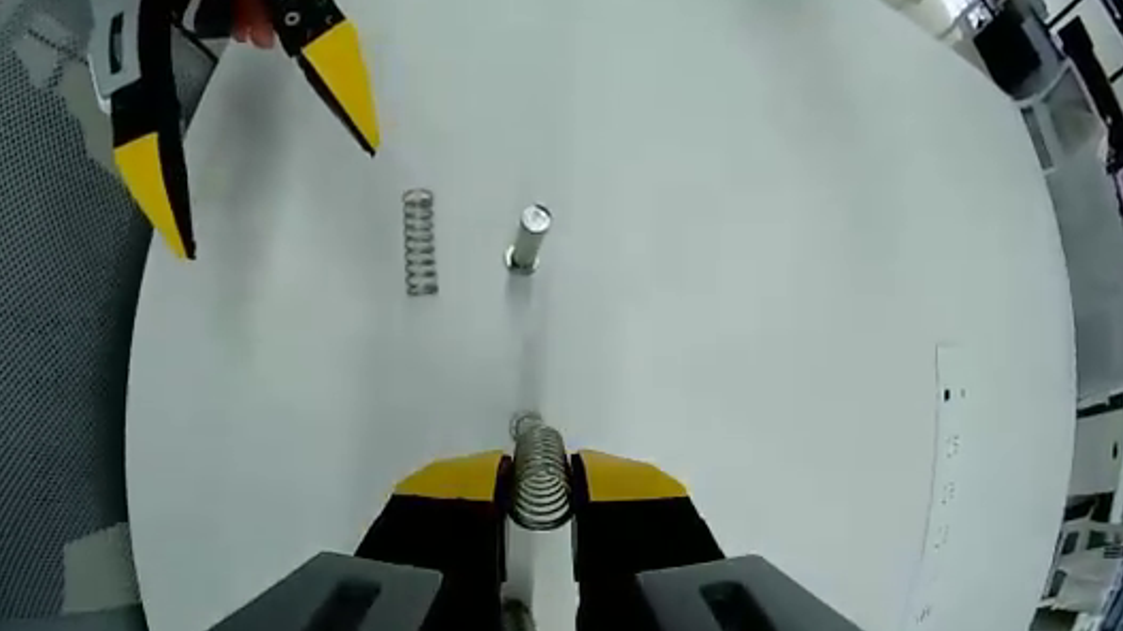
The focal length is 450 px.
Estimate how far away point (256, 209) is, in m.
0.21
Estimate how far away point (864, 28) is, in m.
0.35
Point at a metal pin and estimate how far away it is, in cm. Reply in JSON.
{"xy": [523, 254], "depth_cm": 20.4}
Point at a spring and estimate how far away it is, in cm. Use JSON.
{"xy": [418, 214], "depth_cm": 22.3}
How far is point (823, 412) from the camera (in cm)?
21.9
